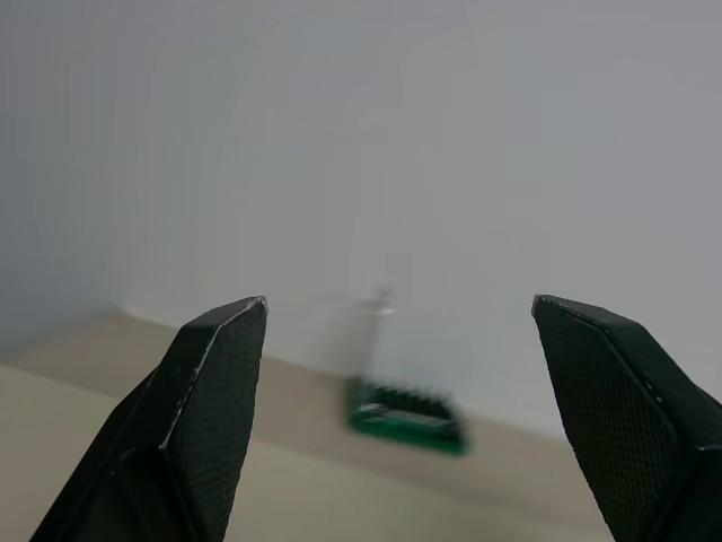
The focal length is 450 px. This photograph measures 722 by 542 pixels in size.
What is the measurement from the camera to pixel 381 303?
2.026 feet

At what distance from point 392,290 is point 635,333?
543 millimetres

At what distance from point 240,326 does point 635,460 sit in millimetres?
69

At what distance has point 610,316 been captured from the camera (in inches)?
3.11

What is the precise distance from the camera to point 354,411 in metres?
0.540

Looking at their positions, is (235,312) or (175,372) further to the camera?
(235,312)

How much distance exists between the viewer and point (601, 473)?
7.4 cm

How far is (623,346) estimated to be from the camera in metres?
0.070

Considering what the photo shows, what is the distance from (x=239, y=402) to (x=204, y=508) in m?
0.021

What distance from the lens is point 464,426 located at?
550 mm

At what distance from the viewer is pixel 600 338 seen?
0.243 feet

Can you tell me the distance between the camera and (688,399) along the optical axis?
6.1cm

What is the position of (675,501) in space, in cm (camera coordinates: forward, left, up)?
(5.9, -4.2, -3.1)

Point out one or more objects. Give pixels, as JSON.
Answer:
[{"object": "small green tray", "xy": [404, 413]}]

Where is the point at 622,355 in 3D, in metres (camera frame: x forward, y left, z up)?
(0.069, -0.041, -0.013)
